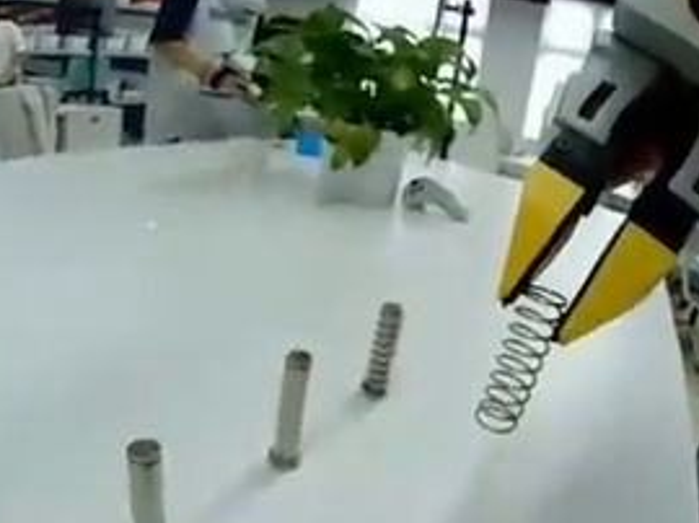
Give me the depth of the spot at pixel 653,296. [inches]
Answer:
27.8
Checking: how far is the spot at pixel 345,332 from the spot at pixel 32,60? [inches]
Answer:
185.5
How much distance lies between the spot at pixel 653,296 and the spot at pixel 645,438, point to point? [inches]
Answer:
18.0
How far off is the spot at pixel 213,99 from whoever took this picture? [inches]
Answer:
58.0
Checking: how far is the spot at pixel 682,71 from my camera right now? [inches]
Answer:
7.2
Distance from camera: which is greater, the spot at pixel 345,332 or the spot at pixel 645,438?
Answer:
spot at pixel 345,332
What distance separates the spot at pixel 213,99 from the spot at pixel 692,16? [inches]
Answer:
57.2
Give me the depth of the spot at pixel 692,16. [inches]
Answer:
6.2
